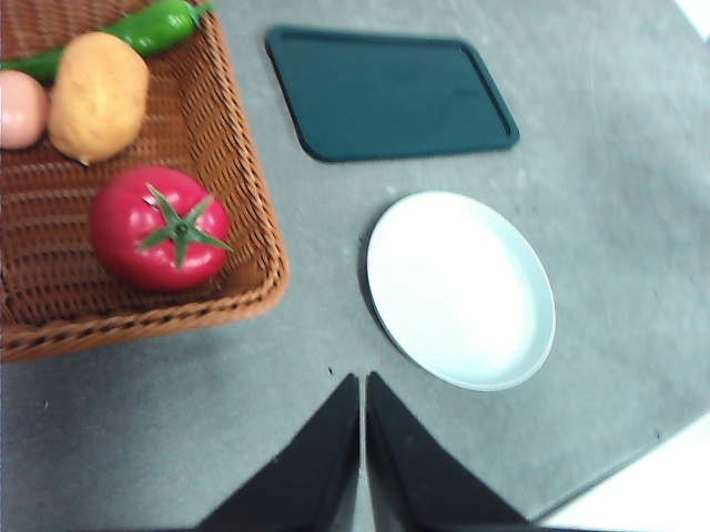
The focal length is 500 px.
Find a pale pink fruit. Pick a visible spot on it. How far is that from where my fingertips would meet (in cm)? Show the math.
Where the fingertips would meet: at (367, 387), depth ≈ 12.3 cm
Pale pink fruit: at (21, 109), depth ≈ 32.8 cm
Ahead = object depth - fingertip depth = 32.8 - 12.3 = 20.5 cm
Right of the fingertips ≈ -22.3 cm
Down from the fingertips ≈ -13.2 cm
Total distance = sqrt(ahead^2 + right^2 + down^2) = sqrt(20.5^2 + (-22.3)^2 + (-13.2)^2) = 33.0 cm
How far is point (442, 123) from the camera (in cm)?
54.9
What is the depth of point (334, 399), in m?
0.11
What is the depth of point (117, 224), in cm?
29.3
